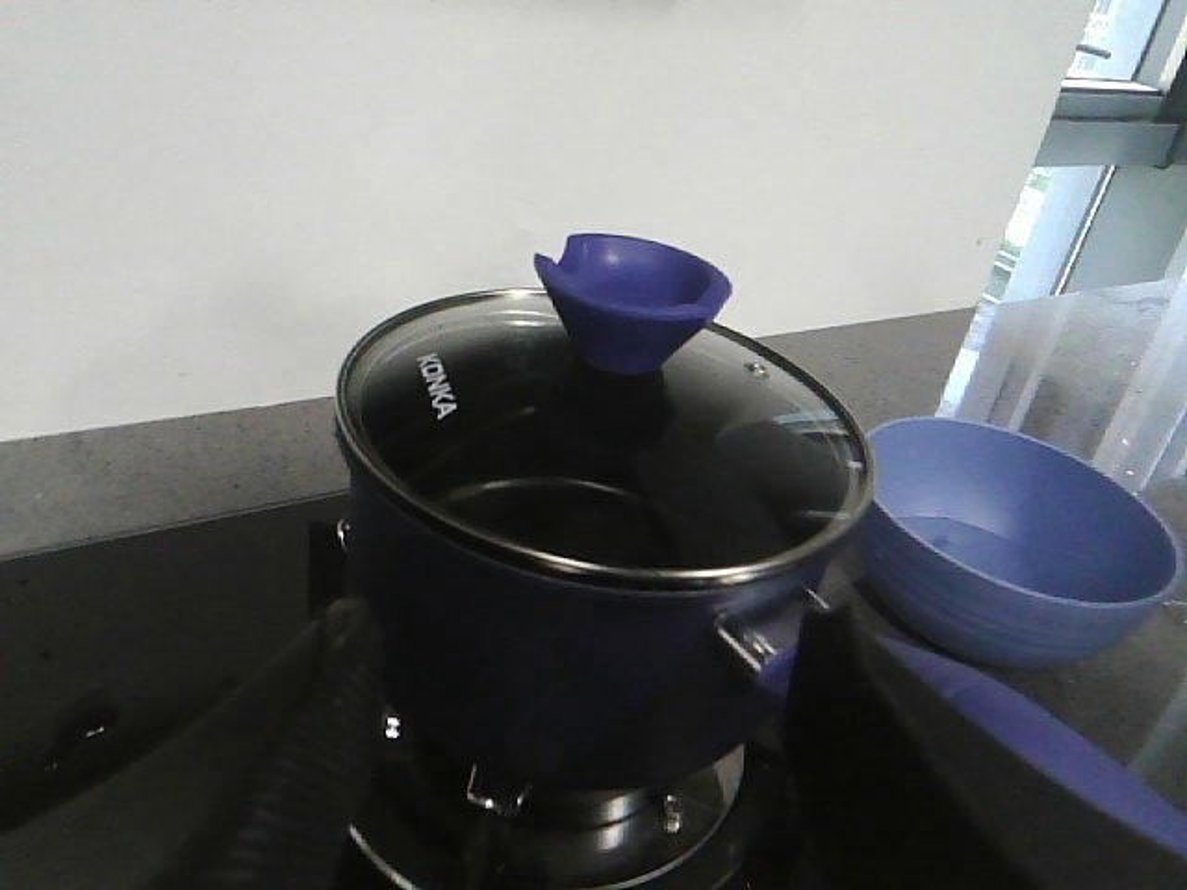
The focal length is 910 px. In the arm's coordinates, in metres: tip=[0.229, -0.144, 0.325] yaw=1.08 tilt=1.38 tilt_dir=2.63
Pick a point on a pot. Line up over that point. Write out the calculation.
Pot: at (557, 629)
Where the gripper would land: below the image
Error right in the image ≈ 0.003 m
Error up in the image ≈ 0.086 m
Image right, in the arm's axes = (cos(yaw), sin(yaw)) = (cos(1.08), sin(1.08)) = (0.471, 0.882)
Image up, in the arm's axes = (-sin(yaw), cos(yaw)) = (-0.882, 0.471)
Move = error right × image right + error up × image up = 0.003 × (0.471, 0.882) + 0.086 × (-0.882, 0.471) = (-0.074, 0.043) m
New position = tip + move = (0.229, -0.144) + (-0.074, 0.043) = (0.155, -0.101) m
Length of the move = √((-0.074)² + 0.043²) = 0.086 m
Lined up already (within 0.02 m)? 0.086 ≥ 0.02, so no
